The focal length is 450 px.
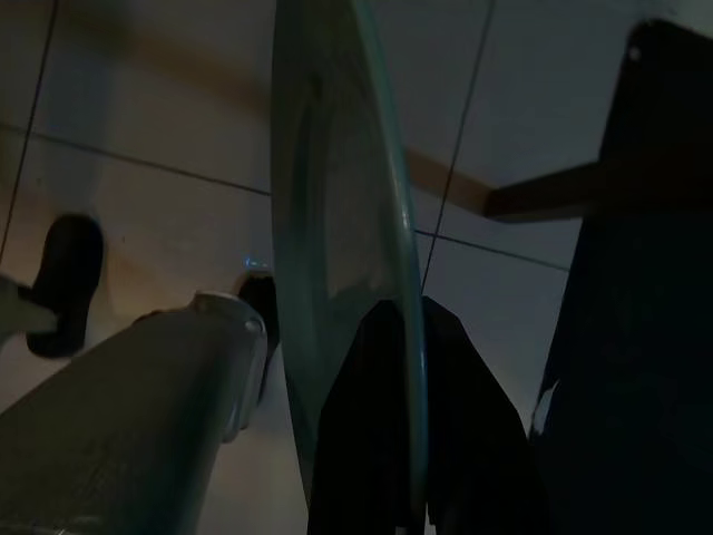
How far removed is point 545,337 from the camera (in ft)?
2.468

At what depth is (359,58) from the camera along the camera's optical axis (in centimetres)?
7.5

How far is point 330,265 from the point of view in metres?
0.163

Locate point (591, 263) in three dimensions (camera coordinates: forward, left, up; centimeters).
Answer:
(73.5, -38.7, -0.5)

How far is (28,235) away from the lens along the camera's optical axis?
62.8 cm

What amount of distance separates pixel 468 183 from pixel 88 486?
0.669 meters

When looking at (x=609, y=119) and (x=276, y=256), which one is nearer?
(x=276, y=256)

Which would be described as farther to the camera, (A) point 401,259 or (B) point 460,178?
(B) point 460,178

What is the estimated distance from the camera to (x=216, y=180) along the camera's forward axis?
65.4cm

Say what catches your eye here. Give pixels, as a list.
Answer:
- pale green glass plate [334, 256]

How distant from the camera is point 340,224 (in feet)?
0.481

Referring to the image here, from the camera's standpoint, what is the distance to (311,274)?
0.185m

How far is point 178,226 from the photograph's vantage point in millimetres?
651

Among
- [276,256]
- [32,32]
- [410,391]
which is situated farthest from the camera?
[32,32]

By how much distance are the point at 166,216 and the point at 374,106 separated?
0.642 metres

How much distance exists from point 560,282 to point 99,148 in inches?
29.04

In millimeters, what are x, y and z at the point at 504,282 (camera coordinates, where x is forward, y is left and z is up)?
(735, -243, -35)

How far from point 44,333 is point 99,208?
0.182 metres
